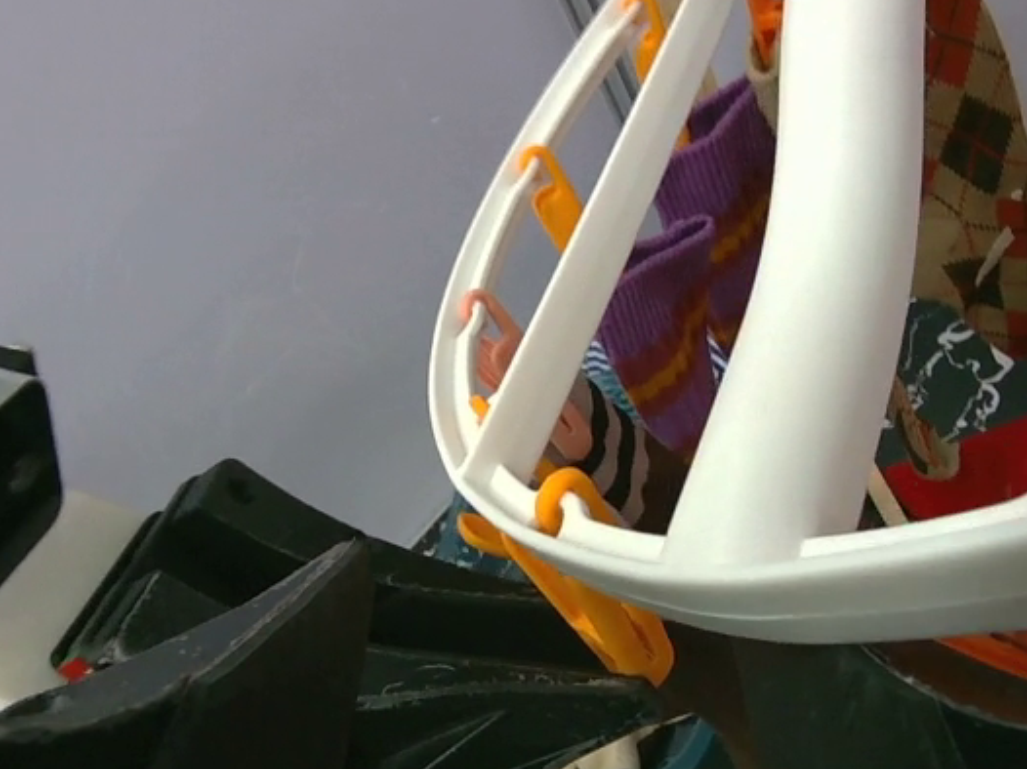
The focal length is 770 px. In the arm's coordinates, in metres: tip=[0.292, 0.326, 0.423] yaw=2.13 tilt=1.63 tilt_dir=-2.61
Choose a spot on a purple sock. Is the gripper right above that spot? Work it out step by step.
Purple sock: pixel (699, 303)
Going straight down, the gripper lands at: (541, 558)
Offset right in the image ≈ 0.026 m
Offset up in the image ≈ 0.204 m
Image right, in the arm's axes = (cos(yaw), sin(yaw)) = (cos(2.13), sin(2.13)) = (-0.531, 0.848)
Image up, in the arm's axes = (-sin(yaw), cos(yaw)) = (-0.848, -0.531)
Move = offset right × image right + offset up × image up = 0.026 × (-0.531, 0.848) + 0.204 × (-0.848, -0.531) = (-0.187, -0.086) m
Goal = tip + move = (0.292, 0.326) + (-0.187, -0.086) = (0.105, 0.240) m
Length of the move = √((-0.187)² + (-0.086)²) = 0.206 m
Lined up (within 0.02 m)? 0.206 ≥ 0.02, so no
